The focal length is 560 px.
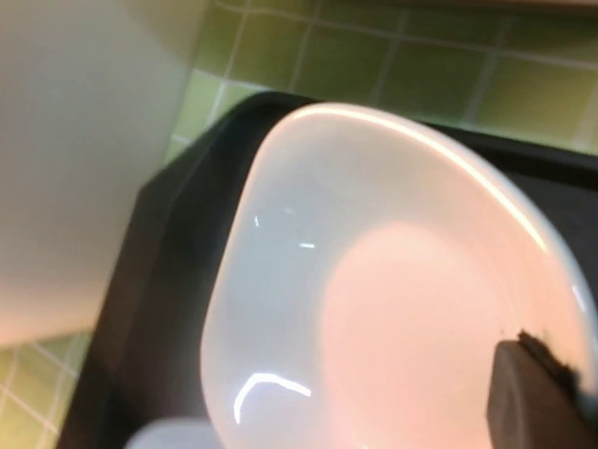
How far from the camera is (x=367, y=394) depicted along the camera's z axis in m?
0.168

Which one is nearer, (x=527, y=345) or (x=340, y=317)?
(x=527, y=345)

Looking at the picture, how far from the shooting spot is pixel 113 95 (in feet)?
0.873

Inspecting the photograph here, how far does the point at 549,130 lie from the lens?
22.7cm

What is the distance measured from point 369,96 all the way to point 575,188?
0.354ft

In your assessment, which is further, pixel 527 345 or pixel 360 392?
pixel 360 392

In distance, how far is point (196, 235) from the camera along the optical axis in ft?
0.926

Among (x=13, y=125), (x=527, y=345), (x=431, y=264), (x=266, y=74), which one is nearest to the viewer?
(x=527, y=345)

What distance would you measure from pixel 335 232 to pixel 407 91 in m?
0.124

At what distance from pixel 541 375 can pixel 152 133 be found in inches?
9.66

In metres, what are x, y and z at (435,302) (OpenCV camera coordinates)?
(0.037, 0.021, 0.152)

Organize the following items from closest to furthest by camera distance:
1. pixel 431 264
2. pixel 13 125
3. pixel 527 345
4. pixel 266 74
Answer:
pixel 527 345
pixel 431 264
pixel 13 125
pixel 266 74

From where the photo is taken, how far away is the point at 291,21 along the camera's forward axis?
0.307 meters

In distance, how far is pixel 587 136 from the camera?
0.715 ft

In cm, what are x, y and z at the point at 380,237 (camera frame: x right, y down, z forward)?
(2.3, 0.4, 16.0)

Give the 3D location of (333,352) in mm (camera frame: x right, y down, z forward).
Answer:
(11, 40, 175)

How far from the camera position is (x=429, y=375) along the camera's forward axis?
0.508 feet

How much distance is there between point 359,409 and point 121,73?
0.611 ft

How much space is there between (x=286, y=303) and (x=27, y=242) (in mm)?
137

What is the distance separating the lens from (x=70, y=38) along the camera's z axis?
0.237 meters

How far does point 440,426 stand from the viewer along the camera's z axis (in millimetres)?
153

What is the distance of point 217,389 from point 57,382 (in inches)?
8.10

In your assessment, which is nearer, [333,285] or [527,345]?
[527,345]
